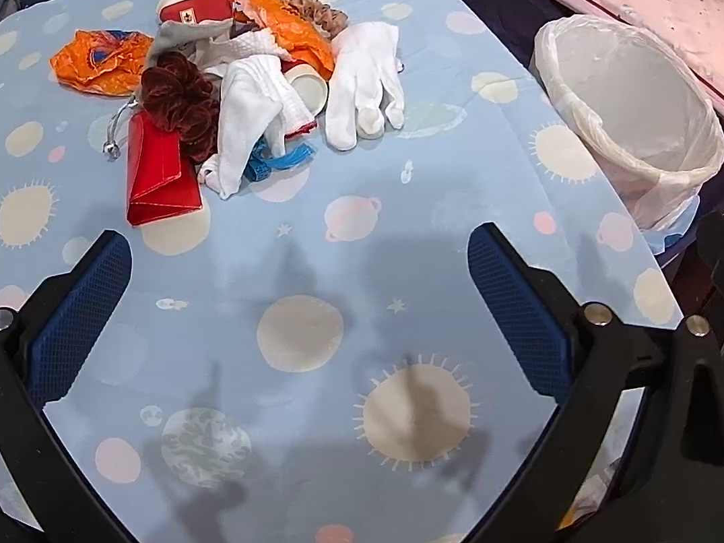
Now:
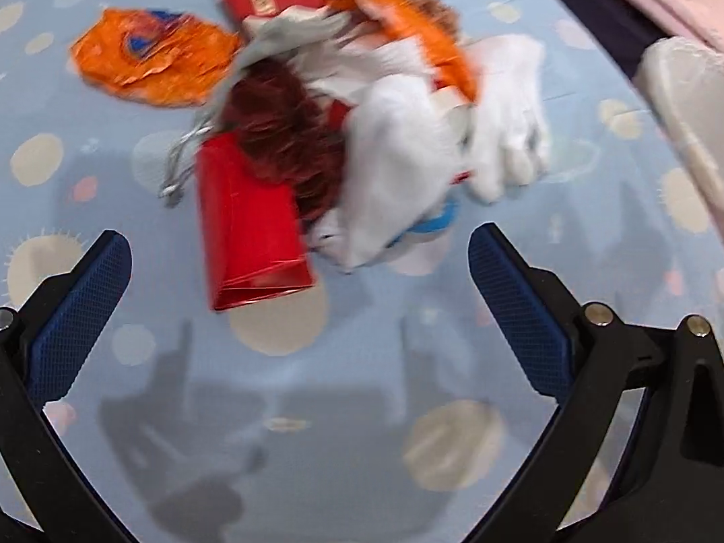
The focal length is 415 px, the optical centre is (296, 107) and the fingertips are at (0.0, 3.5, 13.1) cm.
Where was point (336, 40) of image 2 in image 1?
[221, 37]
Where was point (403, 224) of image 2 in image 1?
[248, 154]
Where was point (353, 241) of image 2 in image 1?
[221, 170]
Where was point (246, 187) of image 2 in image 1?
[151, 135]
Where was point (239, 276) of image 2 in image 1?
[140, 193]
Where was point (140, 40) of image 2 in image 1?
[101, 53]
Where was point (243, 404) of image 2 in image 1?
[142, 291]
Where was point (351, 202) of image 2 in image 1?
[220, 143]
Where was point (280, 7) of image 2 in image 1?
[198, 20]
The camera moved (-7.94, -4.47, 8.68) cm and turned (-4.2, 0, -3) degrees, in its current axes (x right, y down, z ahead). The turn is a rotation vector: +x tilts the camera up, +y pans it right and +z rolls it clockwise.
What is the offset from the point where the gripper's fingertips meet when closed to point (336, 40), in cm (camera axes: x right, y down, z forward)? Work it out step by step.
Match in image 1: (221, 37)
Lens distortion: small
Without the rotation = (221, 37) rotated by (4.2, 0, 3) degrees = (224, 1)
Parallax in x = 224 - 336 = -112 px
Pixels from centre = 224 - 296 = -72 px
Depth = (focal length * move right - pixels from centre * move ahead) / parallax = (415 * (-7.94) - (-72) * 8.68) / (-112) = (-3295.1 - (-624.96)) / (-112) = -2670.14 / (-112) = 23.8 cm
Right of the camera = (x - centre x) * depth / focal length = (336 - 296) * 23.8 / 415 = 2.3 cm
Down from the camera = (y - centre y) * depth / focal length = (40 - 107) * 23.8 / 415 = -3.8 cm
Offset = (right, down, depth) - fingertips = (2.3, -3.8, 23.8) - (0.0, 3.5, 13.1) = (2.3, -7.3, 10.7) cm
Would the fingertips close on that exact spot? no
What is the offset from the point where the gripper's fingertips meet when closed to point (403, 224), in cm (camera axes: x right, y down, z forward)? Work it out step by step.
Match in image 1: (248, 154)
Lens distortion: small
Without the rotation = (248, 154) rotated by (4.2, 0, 3) degrees = (247, 121)
Parallax in x = 247 - 403 = -156 px
Pixels from centre = 247 - 296 = -49 px
Depth = (focal length * move right - pixels from centre * move ahead) / parallax = (415 * (-7.94) - (-49) * 8.68) / (-156) = (-3295.1 - (-425.32)) / (-156) = -2869.78 / (-156) = 18.4 cm
Right of the camera ≈ 5.0 cm
Down from the camera ≈ 5.5 cm
Offset = (right, down, depth) - fingertips = (5.0, 5.5, 18.4) - (0.0, 3.5, 13.1) = (5.0, 2.0, 5.3) cm
Would the fingertips close on that exact spot? no
